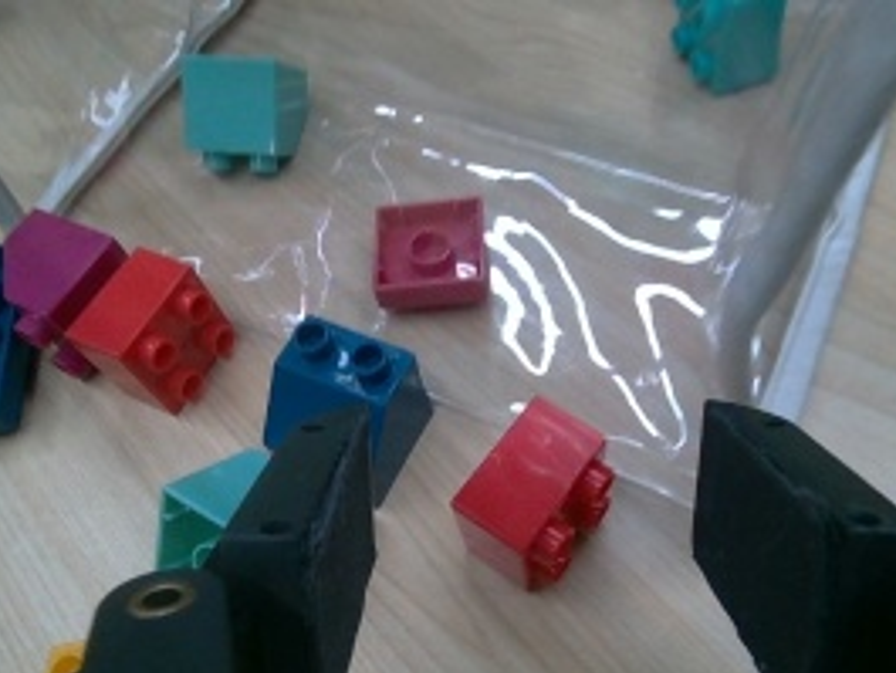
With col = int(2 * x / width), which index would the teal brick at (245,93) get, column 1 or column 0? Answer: column 0
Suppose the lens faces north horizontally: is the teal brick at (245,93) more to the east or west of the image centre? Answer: west
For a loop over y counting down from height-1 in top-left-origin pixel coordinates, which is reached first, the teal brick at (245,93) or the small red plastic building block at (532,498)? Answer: the small red plastic building block
